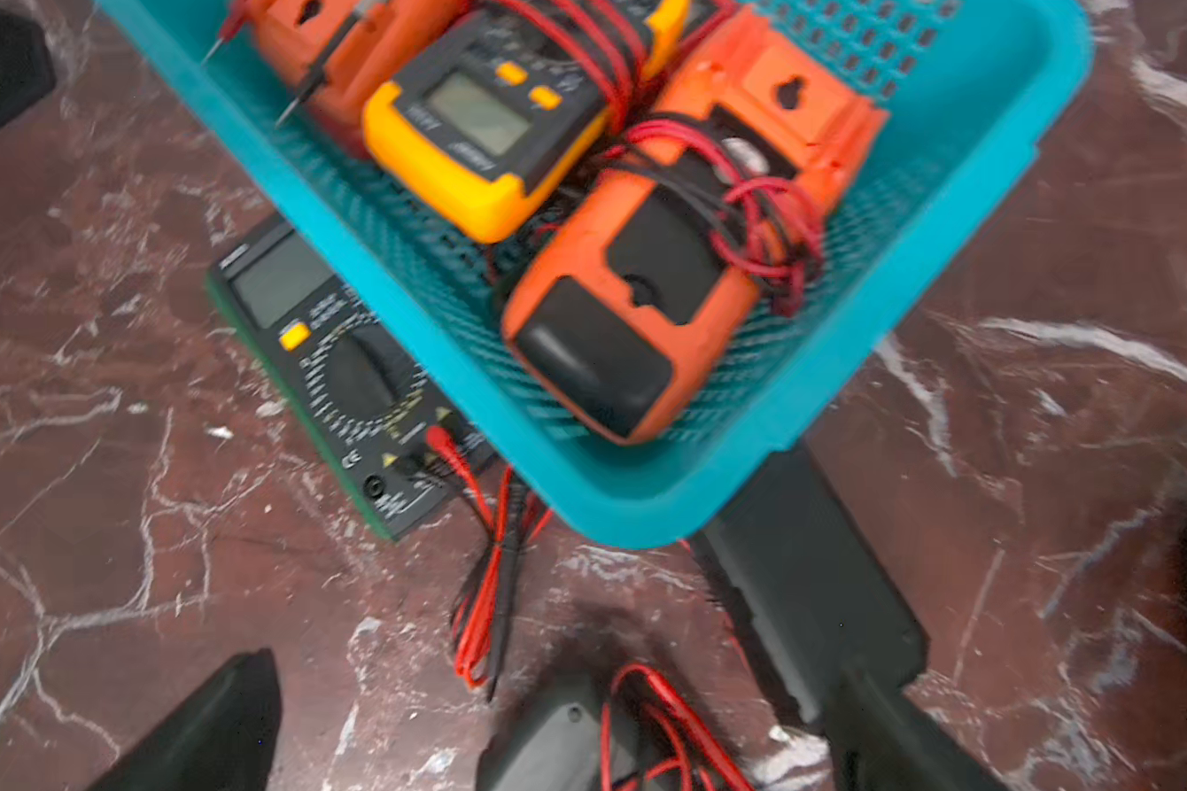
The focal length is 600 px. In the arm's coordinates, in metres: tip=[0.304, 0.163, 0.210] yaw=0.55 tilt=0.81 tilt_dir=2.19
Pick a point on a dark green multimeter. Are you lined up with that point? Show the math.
Dark green multimeter: at (341, 370)
Spot straight below the gripper: (573, 609)
Gap right in the image ≈ -0.110 m
Gap up in the image ≈ 0.102 m
Image right, in the arm's axes = (cos(yaw), sin(yaw)) = (cos(0.55), sin(0.55)) = (0.853, 0.523)
Image up, in the arm's axes = (-sin(yaw), cos(yaw)) = (-0.523, 0.853)
Move = gap right × image right + gap up × image up = -0.110 × (0.853, 0.523) + 0.102 × (-0.523, 0.853) = (-0.147, 0.029) m
New position = tip + move = (0.304, 0.163) + (-0.147, 0.029) = (0.157, 0.192) m
Distance to move = √((-0.147)² + 0.029²) = 0.150 m
Lined up (within 0.02 m)? 0.150 ≥ 0.02, so no
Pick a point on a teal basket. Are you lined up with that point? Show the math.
Teal basket: at (626, 517)
Spot straight below the gripper: (573, 609)
Gap right in the image ≈ 0.020 m
Gap up in the image ≈ 0.031 m
Image right, in the arm's axes = (cos(yaw), sin(yaw)) = (cos(0.55), sin(0.55)) = (0.853, 0.523)
Image up, in the arm's axes = (-sin(yaw), cos(yaw)) = (-0.523, 0.853)
Move = gap right × image right + gap up × image up = 0.020 × (0.853, 0.523) + 0.031 × (-0.523, 0.853) = (0.001, 0.037) m
New position = tip + move = (0.304, 0.163) + (0.001, 0.037) = (0.305, 0.200) m
Distance to move = √(0.001² + 0.037²) = 0.037 m
Lined up (within 0.02 m)? 0.037 ≥ 0.02, so no
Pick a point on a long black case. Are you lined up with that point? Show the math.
Long black case: at (809, 601)
Spot straight below the gripper: (573, 609)
Gap right in the image ≈ 0.093 m
Gap up in the image ≈ 0.006 m
Image right, in the arm's axes = (cos(yaw), sin(yaw)) = (cos(0.55), sin(0.55)) = (0.853, 0.523)
Image up, in the arm's axes = (-sin(yaw), cos(yaw)) = (-0.523, 0.853)
Move = gap right × image right + gap up × image up = 0.093 × (0.853, 0.523) + 0.006 × (-0.523, 0.853) = (0.076, 0.054) m
New position = tip + move = (0.304, 0.163) + (0.076, 0.054) = (0.380, 0.217) m
Distance to move = √(0.076² + 0.054²) = 0.093 m
Lined up (within 0.02 m)? 0.093 ≥ 0.02, so no
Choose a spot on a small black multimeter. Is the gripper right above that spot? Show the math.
Small black multimeter: at (561, 774)
Spot straight below the gripper: (573, 609)
Gap right in the image ≈ -0.004 m
Gap up in the image ≈ -0.053 m
Image right, in the arm's axes = (cos(yaw), sin(yaw)) = (cos(0.55), sin(0.55)) = (0.853, 0.523)
Image up, in the arm's axes = (-sin(yaw), cos(yaw)) = (-0.523, 0.853)
Move = gap right × image right + gap up × image up = -0.004 × (0.853, 0.523) + (-0.053) × (-0.523, 0.853) = (0.024, -0.047) m
New position = tip + move = (0.304, 0.163) + (0.024, -0.047) = (0.328, 0.116) m
Distance to move = √(0.024² + (-0.047)²) = 0.053 m
Lined up (within 0.02 m)? 0.053 ≥ 0.02, so no
